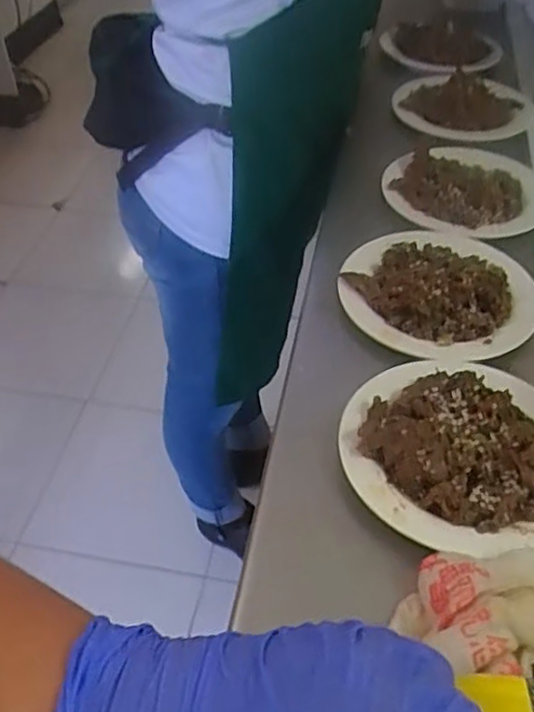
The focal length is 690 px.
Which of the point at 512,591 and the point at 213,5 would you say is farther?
the point at 213,5

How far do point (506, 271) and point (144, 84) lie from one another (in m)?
0.471

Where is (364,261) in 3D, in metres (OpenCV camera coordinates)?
(0.078, -0.076, 0.559)

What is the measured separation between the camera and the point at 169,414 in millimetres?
1100

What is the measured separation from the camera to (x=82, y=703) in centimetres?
19.7

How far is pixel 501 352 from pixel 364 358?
0.098 meters

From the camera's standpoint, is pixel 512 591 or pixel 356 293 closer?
pixel 512 591

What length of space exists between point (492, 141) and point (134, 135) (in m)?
0.401

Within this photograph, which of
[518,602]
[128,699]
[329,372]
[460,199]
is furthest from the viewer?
[460,199]

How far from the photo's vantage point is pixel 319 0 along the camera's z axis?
0.705 meters

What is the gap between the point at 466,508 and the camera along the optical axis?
1.265 feet

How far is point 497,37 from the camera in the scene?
944mm

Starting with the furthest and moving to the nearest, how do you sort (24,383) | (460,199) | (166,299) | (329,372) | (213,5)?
(24,383) > (166,299) > (213,5) > (460,199) > (329,372)

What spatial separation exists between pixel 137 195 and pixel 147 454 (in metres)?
0.990

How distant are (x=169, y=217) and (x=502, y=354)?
42.8 centimetres

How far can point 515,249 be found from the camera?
585mm

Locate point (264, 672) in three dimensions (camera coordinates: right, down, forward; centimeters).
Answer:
(-0.1, 9.2, 20.0)

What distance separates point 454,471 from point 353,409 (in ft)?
0.248

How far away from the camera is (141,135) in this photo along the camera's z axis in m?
0.808

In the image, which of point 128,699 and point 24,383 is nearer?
point 128,699

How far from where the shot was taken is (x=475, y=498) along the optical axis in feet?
1.273

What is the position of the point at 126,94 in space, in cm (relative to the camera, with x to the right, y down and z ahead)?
(-16.2, -30.1, 80.2)

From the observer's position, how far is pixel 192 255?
0.831 m
